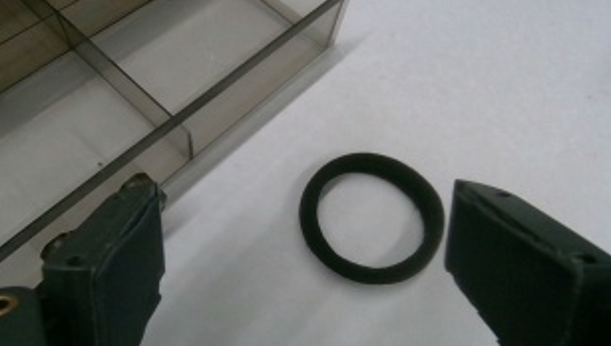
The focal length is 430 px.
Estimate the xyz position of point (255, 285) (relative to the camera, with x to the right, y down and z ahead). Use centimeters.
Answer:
(-1.5, 3.4, 12.9)

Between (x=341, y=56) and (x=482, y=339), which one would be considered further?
(x=341, y=56)

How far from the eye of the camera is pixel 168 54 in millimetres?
164

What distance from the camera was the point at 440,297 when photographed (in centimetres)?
13.8

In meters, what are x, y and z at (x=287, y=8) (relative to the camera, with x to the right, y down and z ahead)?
(-0.008, -0.069, 0.184)

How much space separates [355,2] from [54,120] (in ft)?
0.43

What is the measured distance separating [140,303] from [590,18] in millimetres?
229

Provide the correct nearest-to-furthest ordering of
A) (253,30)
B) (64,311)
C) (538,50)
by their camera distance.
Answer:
(64,311) → (253,30) → (538,50)

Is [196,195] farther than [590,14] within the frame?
No

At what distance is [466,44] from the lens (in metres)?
0.19

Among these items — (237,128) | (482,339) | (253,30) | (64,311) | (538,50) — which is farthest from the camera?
(538,50)

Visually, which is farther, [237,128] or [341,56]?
[341,56]

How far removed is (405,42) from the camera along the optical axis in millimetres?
187

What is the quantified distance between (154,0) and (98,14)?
0.03 m

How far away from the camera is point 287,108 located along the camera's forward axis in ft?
0.53

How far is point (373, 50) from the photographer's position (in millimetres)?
182

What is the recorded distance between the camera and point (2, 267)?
0.10 meters

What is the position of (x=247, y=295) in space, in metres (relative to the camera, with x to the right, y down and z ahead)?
(-0.018, 0.037, 0.128)

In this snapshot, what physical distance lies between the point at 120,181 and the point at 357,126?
3.44 inches

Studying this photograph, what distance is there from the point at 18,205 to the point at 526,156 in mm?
177

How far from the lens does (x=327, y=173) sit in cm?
14.5

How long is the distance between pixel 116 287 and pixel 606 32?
0.760ft

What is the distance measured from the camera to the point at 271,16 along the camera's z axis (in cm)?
18.2
